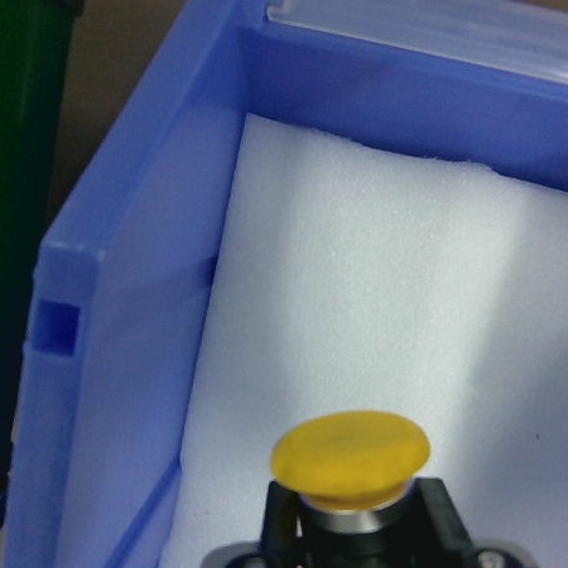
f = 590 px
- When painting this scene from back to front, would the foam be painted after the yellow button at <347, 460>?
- no
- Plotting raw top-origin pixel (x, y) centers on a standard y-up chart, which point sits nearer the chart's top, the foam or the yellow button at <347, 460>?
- the yellow button
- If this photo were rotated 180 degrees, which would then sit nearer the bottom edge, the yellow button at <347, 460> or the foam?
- the foam
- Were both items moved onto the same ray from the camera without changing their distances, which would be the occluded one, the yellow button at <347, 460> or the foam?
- the foam
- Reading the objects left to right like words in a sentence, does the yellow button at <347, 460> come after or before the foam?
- before
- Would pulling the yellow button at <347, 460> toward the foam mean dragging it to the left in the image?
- no
